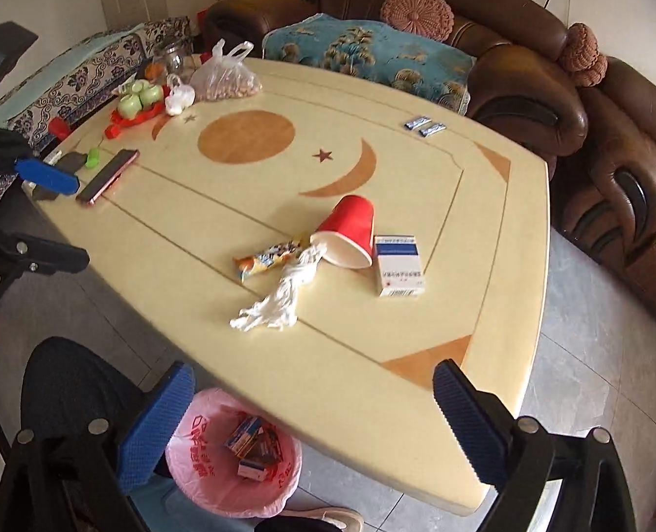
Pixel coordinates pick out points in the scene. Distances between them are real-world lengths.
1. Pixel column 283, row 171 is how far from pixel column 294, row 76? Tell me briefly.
Estimated: 42.5 centimetres.
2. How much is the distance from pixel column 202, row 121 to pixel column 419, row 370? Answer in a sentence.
They're about 66.2 centimetres apart.
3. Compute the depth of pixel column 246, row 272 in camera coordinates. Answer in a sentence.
It's about 38.0 centimetres away.
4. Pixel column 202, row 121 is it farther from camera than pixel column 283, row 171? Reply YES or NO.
YES
